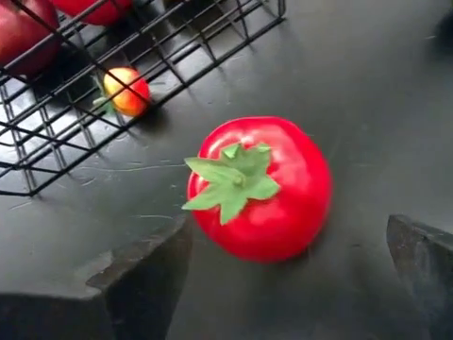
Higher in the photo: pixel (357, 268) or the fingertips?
The fingertips.

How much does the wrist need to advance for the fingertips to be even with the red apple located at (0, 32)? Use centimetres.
Around 13.7 cm.

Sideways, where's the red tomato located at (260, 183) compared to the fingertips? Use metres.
0.012 m left.

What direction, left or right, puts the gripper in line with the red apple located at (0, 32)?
Left.

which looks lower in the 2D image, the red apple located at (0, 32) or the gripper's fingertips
The gripper's fingertips.

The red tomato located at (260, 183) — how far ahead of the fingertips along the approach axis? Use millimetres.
Around 16 mm.

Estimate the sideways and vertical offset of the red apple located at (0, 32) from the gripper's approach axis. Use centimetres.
19.7 cm left, 7.5 cm up.

